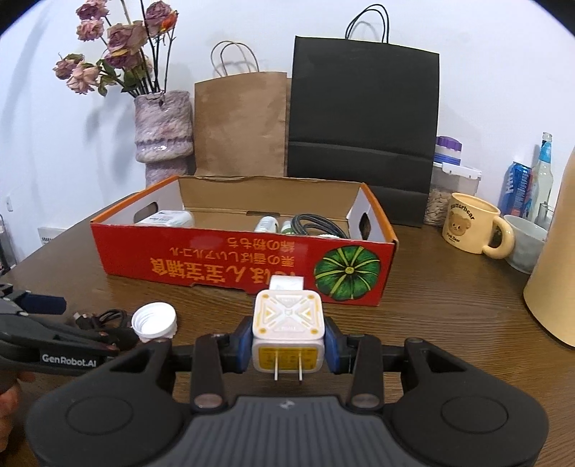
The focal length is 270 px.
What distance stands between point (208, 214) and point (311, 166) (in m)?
0.200

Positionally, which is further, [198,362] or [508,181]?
[508,181]

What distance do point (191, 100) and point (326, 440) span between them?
2.138 feet

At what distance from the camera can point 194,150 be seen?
1.738ft

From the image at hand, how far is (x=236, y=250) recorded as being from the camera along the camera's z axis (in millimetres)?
237

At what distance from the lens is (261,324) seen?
0.128 meters

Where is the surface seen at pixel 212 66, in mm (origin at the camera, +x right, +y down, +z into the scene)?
(-173, -434, 469)

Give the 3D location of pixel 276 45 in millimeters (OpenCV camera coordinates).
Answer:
(-26, -451, 429)

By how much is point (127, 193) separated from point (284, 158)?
50.3 cm

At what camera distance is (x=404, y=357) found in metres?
0.084

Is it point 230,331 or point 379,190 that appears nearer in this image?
point 230,331

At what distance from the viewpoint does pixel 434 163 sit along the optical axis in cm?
39.8

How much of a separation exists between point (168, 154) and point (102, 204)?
43.2 cm

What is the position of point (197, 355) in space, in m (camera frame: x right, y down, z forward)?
(-0.030, 0.031, 0.079)

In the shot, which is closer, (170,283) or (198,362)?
(198,362)

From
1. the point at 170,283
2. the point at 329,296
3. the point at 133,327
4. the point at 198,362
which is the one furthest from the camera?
the point at 170,283

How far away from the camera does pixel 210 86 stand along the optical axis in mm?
458

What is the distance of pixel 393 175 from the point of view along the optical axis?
0.419 meters

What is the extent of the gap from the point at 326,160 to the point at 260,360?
1.266 ft

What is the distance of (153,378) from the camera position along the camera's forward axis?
0.204 feet

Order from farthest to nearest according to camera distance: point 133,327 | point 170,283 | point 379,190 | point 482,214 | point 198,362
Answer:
point 379,190, point 482,214, point 170,283, point 133,327, point 198,362

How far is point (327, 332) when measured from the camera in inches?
4.65

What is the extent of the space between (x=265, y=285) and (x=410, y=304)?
15.1 cm
